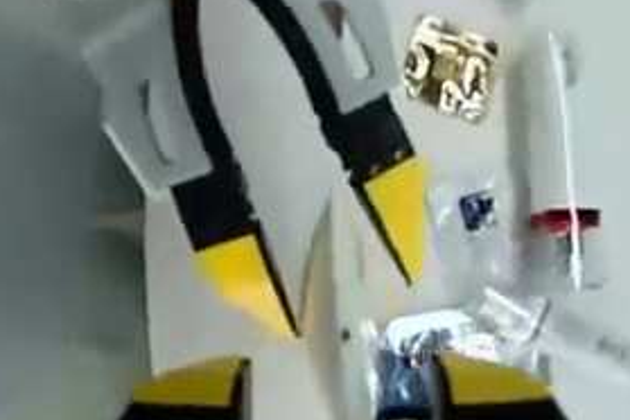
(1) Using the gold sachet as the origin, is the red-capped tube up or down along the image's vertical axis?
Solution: down
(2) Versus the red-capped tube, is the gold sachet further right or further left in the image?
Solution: left
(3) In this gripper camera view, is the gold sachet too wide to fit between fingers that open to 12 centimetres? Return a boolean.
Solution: false
